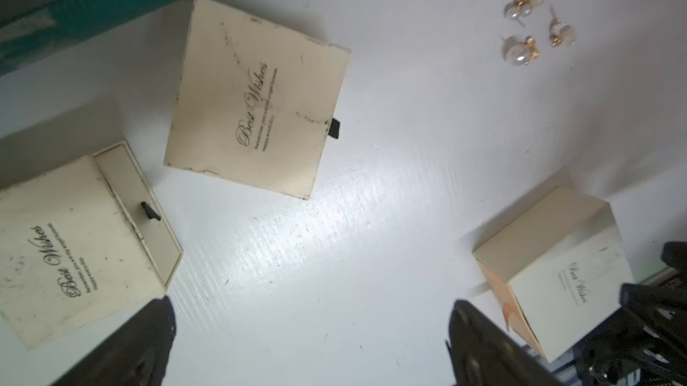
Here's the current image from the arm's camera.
From the wrist cam's point of view, where is the case at (x=257, y=99) relative to the gripper's aim, horizontally and vertically (inches)? Positive means right and down.
-1, -2
does the earrings at (x=521, y=12) fall within 20 inches of gripper tips
Write 1 for yes and 0 for no.
1
What is the forward (approach-axis) distance from the jaw tips to the case at (x=257, y=99) (inches)?
3
